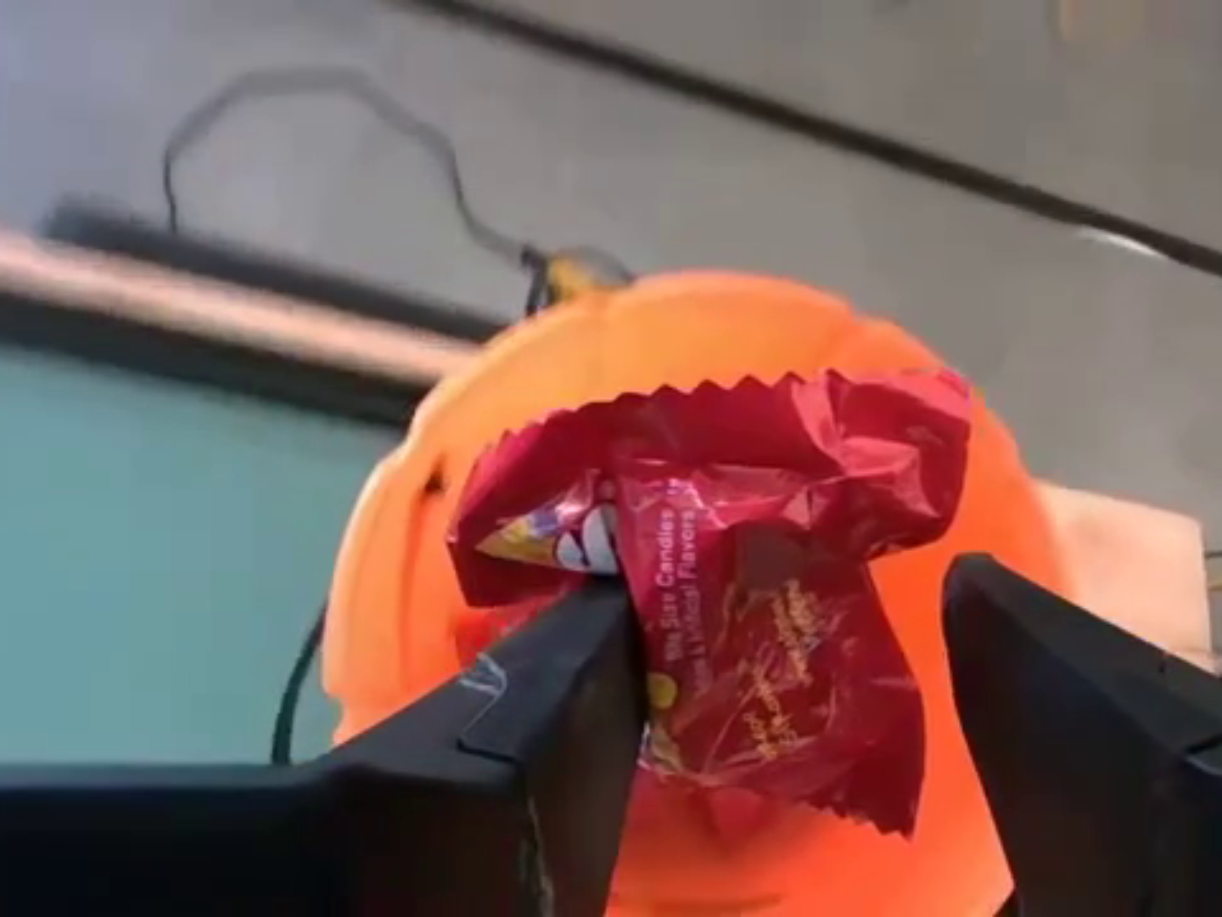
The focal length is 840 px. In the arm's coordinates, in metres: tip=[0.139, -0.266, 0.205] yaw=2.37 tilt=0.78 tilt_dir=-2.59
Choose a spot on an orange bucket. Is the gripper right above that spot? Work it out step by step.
Orange bucket: at (411, 551)
Going straight down, the gripper lands at: (820, 604)
Error right in the image ≈ -0.065 m
Error up in the image ≈ 0.026 m
Image right, in the arm's axes = (cos(yaw), sin(yaw)) = (cos(2.37), sin(2.37)) = (-0.717, 0.697)
Image up, in the arm's axes = (-sin(yaw), cos(yaw)) = (-0.697, -0.717)
Move = error right · image right + error up · image up = -0.065 · (-0.717, 0.697) + 0.026 · (-0.697, -0.717) = (0.028, -0.064) m
Target = tip + move = (0.139, -0.266) + (0.028, -0.064) = (0.167, -0.330) m
Distance to move = √(0.028² + (-0.064)²) = 0.070 m
Lined up (within 0.02 m)? 0.070 ≥ 0.02, so no
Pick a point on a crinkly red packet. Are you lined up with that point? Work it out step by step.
Crinkly red packet: at (754, 574)
Going straight down, the gripper lands at: (820, 604)
Error right in the image ≈ -0.013 m
Error up in the image ≈ -0.001 m
Image right, in the arm's axes = (cos(yaw), sin(yaw)) = (cos(2.37), sin(2.37)) = (-0.717, 0.697)
Image up, in the arm's axes = (-sin(yaw), cos(yaw)) = (-0.697, -0.717)
Move = error right · image right + error up · image up = -0.013 · (-0.717, 0.697) + (-0.001) · (-0.697, -0.717) = (0.010, -0.008) m
Target = tip + move = (0.139, -0.266) + (0.010, -0.008) = (0.149, -0.274) m
Distance to move = √(0.010² + (-0.008)²) = 0.013 m
Lined up (within 0.02 m)? 0.013 < 0.02, so yes
